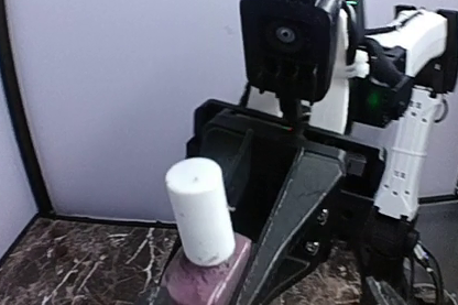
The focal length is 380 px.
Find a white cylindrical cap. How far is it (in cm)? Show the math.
Pixel: (195, 178)
Edges: (175, 217), (227, 207)
Apparent size = √((227 − 175)² + (217 − 207)²) = 53 px
True size ≈ 1.5 cm
Distance from the camera = focal length × true size ÷ apparent size = 380 × 1.5 ÷ 53 = 10.8 cm
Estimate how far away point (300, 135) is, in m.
0.177
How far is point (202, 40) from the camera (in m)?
0.690
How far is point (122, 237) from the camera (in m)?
0.721
